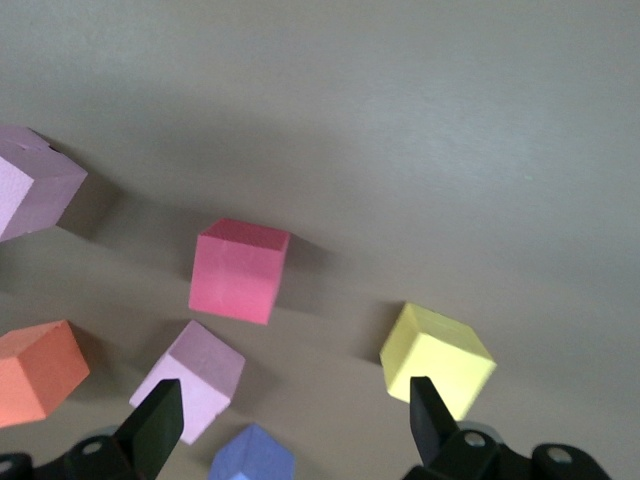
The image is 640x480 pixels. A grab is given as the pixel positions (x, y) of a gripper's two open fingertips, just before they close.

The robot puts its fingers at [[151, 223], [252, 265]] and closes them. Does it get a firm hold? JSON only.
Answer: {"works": false, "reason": "finger_hits_object"}

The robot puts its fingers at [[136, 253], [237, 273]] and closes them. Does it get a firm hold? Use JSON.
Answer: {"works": false, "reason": "finger_hits_object"}

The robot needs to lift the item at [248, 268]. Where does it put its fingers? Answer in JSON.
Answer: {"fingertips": [[192, 256], [293, 278]]}

